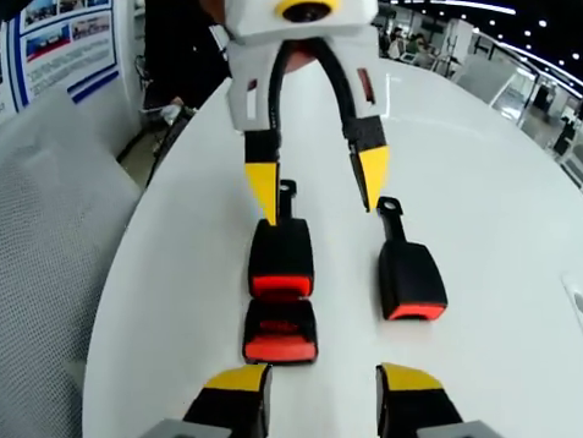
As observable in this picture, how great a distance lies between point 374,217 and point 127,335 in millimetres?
267

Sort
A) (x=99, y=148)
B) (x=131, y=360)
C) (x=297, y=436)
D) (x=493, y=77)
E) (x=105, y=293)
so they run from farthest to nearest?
(x=493, y=77), (x=99, y=148), (x=105, y=293), (x=131, y=360), (x=297, y=436)

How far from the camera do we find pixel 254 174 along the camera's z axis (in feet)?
0.56

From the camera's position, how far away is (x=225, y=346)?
168mm

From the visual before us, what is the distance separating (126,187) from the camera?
273mm

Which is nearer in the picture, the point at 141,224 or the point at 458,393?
the point at 458,393

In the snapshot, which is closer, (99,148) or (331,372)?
(331,372)

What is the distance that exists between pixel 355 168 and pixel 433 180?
23.3 cm

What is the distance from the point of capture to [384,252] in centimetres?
21.3

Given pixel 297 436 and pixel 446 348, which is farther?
pixel 446 348

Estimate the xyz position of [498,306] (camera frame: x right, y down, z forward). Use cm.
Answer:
(21.2, 8.3, 19.2)

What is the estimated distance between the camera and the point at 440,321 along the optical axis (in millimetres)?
184

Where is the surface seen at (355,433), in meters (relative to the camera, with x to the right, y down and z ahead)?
(0.040, 0.141, 0.124)

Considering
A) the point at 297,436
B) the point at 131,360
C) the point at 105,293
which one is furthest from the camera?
the point at 105,293

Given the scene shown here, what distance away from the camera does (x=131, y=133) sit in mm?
1827

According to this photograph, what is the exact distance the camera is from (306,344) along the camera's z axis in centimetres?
14.7

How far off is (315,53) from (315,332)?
0.618 ft

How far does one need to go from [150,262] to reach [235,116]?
156 mm

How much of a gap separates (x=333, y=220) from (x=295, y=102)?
0.36 metres

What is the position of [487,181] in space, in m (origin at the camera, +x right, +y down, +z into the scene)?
(0.341, -0.079, 0.360)

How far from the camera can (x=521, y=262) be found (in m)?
0.23

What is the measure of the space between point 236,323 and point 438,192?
0.30 meters

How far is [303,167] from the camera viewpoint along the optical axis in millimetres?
333
